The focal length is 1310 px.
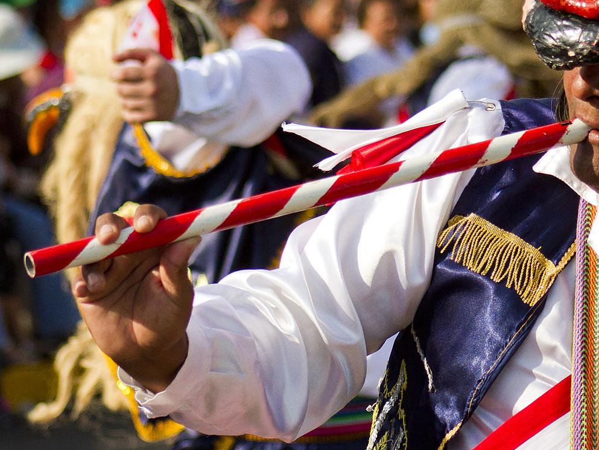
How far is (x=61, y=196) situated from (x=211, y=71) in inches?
31.1

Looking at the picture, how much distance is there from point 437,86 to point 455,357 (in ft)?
9.77

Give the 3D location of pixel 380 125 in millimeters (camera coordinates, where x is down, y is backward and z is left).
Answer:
(-442, -5790, -362)

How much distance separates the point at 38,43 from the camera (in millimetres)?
7921

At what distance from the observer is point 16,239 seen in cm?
705

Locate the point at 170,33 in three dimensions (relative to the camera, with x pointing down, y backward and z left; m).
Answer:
(-0.50, -3.45, 0.34)

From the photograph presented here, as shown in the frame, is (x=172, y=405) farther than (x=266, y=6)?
No

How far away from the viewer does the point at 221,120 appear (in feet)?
10.6

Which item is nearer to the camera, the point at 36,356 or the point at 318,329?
the point at 318,329

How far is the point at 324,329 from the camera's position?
207 cm

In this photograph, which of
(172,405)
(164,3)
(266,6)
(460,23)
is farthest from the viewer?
(266,6)

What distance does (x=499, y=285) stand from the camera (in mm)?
2064

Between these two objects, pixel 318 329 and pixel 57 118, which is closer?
pixel 318 329

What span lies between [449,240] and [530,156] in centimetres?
22

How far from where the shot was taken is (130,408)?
3.41 metres

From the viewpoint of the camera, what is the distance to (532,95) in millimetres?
4836

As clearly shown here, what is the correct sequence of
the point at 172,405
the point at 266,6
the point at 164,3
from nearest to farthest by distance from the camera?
the point at 172,405, the point at 164,3, the point at 266,6

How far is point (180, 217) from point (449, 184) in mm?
548

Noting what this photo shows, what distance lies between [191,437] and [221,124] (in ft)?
2.59

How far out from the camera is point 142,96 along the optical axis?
310cm

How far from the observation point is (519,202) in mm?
2159

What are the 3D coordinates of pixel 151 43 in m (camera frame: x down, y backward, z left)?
(-0.47, -3.42, 0.39)

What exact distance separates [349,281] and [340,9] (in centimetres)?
605
